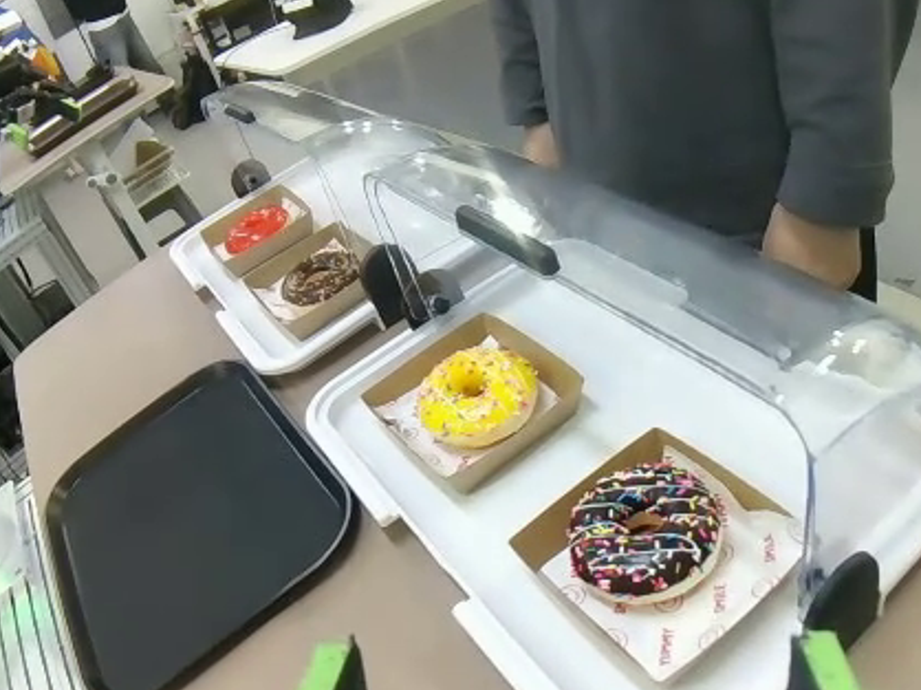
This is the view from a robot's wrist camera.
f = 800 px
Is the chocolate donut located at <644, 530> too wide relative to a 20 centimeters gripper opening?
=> no
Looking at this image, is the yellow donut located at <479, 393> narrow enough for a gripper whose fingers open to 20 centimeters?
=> yes
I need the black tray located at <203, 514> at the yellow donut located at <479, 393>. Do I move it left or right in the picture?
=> right
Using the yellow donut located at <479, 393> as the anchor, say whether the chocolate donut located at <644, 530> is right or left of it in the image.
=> right
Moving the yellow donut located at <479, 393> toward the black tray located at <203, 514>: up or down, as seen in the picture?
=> down
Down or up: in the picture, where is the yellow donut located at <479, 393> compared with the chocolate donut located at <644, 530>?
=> up
